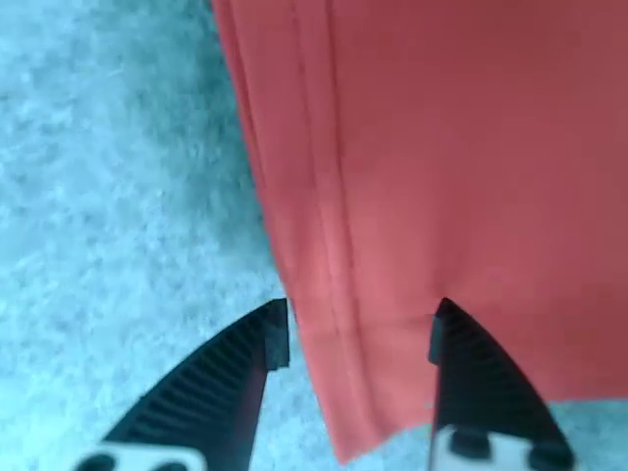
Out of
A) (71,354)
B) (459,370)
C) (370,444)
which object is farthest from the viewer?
(370,444)

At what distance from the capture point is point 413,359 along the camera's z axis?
14.6 centimetres

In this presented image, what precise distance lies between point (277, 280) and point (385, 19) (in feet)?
0.25

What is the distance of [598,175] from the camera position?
0.12 m

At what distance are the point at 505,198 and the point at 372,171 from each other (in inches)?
1.43

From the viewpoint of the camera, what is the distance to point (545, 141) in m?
0.12

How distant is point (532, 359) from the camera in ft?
0.49

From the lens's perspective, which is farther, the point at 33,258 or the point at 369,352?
the point at 369,352

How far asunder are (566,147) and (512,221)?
0.078ft

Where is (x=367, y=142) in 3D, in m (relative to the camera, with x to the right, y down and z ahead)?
(0.014, -0.024, 0.114)

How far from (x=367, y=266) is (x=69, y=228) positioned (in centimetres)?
8.3

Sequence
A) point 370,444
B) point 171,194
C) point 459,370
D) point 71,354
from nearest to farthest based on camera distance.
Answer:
point 459,370 → point 171,194 → point 71,354 → point 370,444

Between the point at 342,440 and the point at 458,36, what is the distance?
14.0cm

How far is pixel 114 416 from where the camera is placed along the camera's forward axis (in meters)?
0.16

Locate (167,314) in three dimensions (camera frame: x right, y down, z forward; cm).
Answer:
(-4.4, 2.4, 13.6)

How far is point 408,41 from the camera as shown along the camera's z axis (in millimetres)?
103

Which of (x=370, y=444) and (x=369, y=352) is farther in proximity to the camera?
(x=370, y=444)

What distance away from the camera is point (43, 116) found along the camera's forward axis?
0.10 metres

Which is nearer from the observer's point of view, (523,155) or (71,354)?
(523,155)

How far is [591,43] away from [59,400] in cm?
18.9

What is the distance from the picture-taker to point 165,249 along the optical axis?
0.407 ft

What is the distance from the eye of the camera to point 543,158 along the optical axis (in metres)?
0.12

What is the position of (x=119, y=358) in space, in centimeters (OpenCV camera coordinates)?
(-6.2, 3.9, 14.3)
